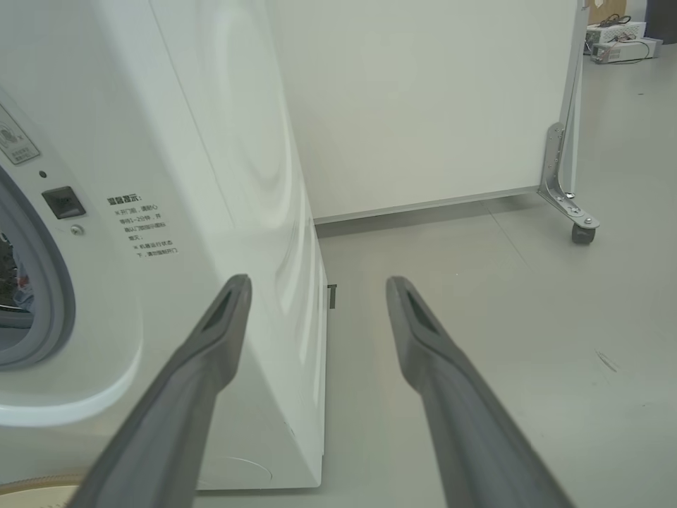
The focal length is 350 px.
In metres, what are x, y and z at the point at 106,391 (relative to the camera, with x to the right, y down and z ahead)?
(-0.229, 0.137, 0.320)

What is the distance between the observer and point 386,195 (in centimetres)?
84.9

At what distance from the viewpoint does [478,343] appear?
2.057ft

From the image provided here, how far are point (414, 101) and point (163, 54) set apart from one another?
63.5 centimetres

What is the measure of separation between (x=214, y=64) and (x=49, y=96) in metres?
0.135

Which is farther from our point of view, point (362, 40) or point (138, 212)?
point (362, 40)

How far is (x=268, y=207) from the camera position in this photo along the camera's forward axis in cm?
36.6

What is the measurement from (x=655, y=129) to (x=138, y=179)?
5.138 ft

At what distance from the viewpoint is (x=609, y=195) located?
3.044 feet

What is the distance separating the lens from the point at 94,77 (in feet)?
0.506

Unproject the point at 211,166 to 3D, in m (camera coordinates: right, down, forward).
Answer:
(-0.088, -0.061, 0.233)

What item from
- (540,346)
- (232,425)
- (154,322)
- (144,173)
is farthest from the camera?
(540,346)

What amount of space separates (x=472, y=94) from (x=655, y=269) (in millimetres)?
488

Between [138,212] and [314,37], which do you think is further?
[314,37]

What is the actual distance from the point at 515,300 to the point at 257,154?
574 mm

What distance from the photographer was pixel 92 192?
0.188 m

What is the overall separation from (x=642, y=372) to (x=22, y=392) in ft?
2.697

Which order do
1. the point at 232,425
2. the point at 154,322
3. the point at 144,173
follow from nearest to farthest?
the point at 144,173
the point at 154,322
the point at 232,425

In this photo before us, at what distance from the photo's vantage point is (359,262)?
2.818ft

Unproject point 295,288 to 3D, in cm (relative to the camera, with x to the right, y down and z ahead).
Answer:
(-5.7, 4.4, 45.2)

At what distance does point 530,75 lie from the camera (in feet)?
2.378

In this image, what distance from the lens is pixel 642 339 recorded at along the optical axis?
0.592m

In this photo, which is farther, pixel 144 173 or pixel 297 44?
pixel 297 44
